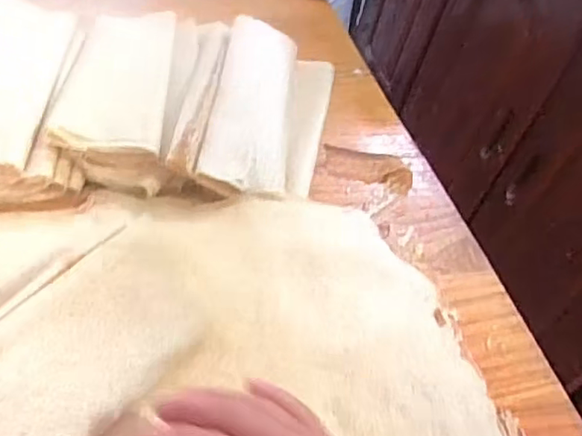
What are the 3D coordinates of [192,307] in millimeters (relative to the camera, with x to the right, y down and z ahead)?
(-75, 67, 425)

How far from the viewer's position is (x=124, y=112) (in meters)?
0.58

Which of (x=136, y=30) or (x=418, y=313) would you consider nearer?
(x=418, y=313)

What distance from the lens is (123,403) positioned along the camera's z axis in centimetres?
37.6

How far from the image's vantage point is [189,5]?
0.86 metres

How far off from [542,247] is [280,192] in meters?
0.53

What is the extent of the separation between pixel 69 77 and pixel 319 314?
384 mm

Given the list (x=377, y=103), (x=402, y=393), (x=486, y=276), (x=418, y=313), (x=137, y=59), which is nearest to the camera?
(x=402, y=393)

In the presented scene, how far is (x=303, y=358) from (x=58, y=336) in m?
0.18

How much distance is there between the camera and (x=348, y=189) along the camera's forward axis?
0.62m

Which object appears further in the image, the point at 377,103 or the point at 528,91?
the point at 528,91

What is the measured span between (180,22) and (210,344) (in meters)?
0.47

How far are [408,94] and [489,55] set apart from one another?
27.3 centimetres

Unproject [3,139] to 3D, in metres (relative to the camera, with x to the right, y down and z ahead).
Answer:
(-0.274, -0.074, 0.516)

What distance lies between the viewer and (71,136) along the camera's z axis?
53.5 centimetres

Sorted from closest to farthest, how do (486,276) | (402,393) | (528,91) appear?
1. (402,393)
2. (486,276)
3. (528,91)

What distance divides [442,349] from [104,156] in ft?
1.17

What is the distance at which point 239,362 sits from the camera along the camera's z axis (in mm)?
428

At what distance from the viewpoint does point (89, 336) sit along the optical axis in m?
0.37

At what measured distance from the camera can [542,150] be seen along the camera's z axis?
906 millimetres

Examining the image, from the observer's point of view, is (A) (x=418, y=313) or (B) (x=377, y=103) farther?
(B) (x=377, y=103)

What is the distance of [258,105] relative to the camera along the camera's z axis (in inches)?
24.39

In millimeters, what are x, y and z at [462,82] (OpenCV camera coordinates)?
(305, -246, 1074)
